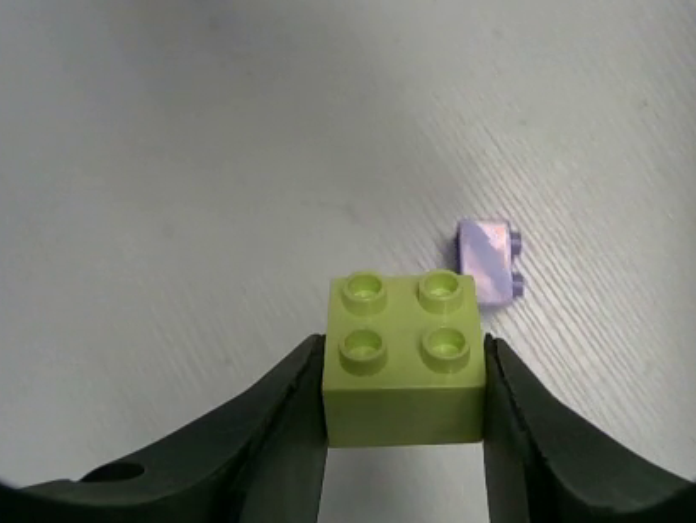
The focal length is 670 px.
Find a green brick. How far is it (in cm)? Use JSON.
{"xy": [404, 360], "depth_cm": 13.2}
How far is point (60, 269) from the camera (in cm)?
27.1
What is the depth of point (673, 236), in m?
0.28
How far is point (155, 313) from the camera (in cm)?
27.0
